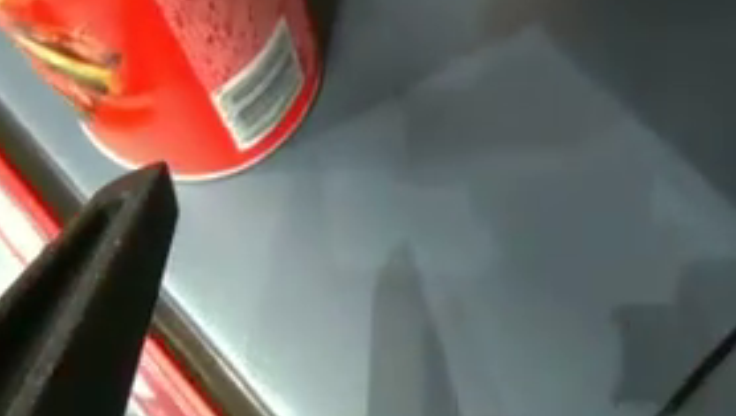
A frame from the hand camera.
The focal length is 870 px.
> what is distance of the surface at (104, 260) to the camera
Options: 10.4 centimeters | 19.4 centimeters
10.4 centimeters
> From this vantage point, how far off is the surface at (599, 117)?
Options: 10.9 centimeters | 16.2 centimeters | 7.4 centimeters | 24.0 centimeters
24.0 centimeters
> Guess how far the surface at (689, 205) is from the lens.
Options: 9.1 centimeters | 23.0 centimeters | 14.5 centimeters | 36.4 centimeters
23.0 centimeters
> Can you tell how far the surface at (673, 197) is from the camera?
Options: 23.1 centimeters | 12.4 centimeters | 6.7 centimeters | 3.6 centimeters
23.1 centimeters
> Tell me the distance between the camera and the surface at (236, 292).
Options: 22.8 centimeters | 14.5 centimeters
22.8 centimeters
